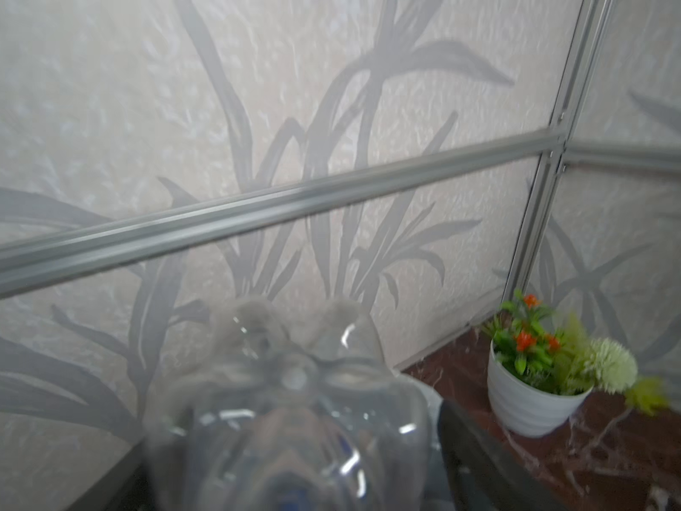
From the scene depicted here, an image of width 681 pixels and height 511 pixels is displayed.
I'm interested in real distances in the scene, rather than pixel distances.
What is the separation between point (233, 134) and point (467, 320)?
0.65 meters

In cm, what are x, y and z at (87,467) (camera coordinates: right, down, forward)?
(-32.4, 25.4, 34.1)

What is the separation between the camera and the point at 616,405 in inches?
21.17

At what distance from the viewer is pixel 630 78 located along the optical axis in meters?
0.51

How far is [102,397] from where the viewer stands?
1.055 ft

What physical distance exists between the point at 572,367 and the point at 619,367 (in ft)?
0.16

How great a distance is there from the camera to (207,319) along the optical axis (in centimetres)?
36.1

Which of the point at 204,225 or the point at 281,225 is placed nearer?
the point at 204,225

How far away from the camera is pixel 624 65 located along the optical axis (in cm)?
50.9

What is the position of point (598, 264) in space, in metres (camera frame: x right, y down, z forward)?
(0.511, 0.016, 0.618)

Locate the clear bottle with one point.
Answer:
(290, 420)

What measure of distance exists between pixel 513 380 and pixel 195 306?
0.46 m

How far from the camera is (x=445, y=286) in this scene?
628 mm

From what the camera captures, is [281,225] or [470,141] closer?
[281,225]

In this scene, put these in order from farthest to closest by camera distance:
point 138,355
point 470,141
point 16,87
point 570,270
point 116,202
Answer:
1. point 570,270
2. point 470,141
3. point 138,355
4. point 116,202
5. point 16,87

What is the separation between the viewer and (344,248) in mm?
443

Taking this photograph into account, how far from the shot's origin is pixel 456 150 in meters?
0.47

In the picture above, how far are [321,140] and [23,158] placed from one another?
0.28 meters
